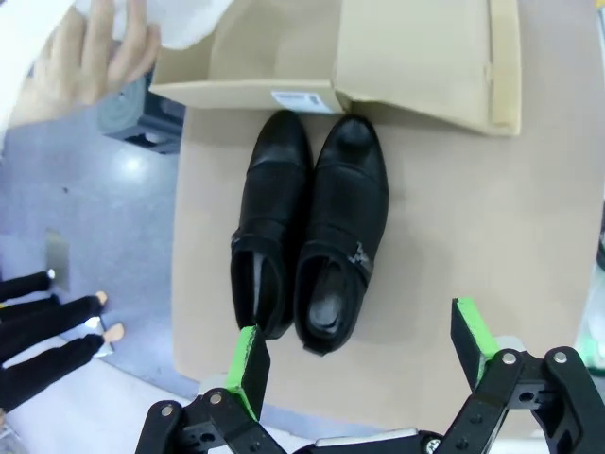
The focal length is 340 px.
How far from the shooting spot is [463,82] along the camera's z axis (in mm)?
341

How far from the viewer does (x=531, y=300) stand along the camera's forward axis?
1.229ft

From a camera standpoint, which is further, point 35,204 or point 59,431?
point 59,431

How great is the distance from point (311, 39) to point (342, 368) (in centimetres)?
44.7

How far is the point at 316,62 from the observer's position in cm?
41.0

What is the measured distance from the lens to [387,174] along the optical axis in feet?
1.325

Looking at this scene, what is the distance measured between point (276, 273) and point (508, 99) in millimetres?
336

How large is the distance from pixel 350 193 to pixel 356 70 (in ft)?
0.436

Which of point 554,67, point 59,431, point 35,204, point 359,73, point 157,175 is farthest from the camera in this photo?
point 59,431

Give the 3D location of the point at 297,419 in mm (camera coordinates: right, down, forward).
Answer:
(-45, 915, 1520)

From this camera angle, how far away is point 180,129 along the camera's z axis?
1.242 meters

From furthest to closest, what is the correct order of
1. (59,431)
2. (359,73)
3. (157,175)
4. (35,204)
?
(59,431)
(35,204)
(157,175)
(359,73)

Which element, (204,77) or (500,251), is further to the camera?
(204,77)

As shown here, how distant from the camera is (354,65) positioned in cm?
29.1

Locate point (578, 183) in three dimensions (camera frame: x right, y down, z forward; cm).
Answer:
(35.3, -6.5, 34.3)

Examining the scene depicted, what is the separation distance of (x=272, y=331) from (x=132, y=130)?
42.37 inches

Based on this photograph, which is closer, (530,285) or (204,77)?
(530,285)

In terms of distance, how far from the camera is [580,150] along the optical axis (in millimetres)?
337

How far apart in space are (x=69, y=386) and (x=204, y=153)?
2.555 meters

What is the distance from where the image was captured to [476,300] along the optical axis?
15.48 inches

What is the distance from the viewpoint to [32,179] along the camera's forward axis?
6.125ft

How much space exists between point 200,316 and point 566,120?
587 mm

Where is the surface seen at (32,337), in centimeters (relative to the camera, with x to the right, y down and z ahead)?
(-130.3, 49.4, 120.5)
